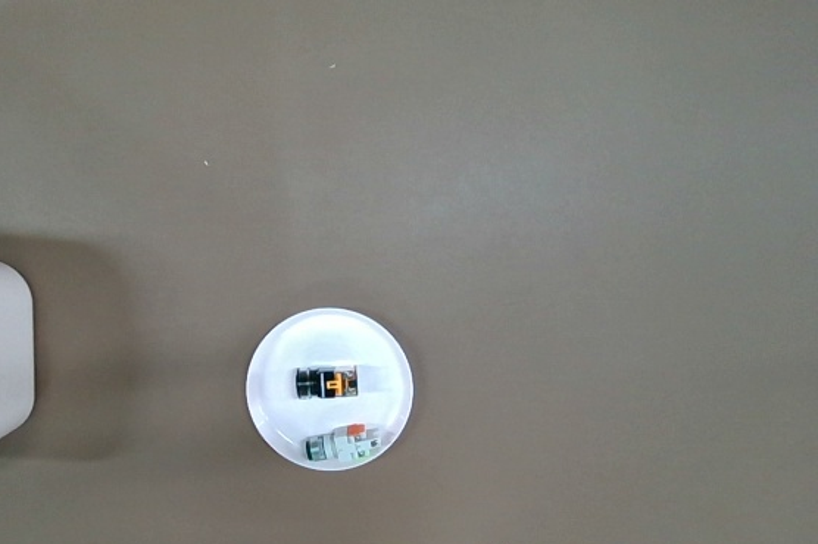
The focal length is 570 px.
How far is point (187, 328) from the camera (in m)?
0.643
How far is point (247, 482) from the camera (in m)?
0.670
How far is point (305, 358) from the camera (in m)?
0.641
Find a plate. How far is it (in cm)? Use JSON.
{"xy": [312, 338], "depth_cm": 63.6}
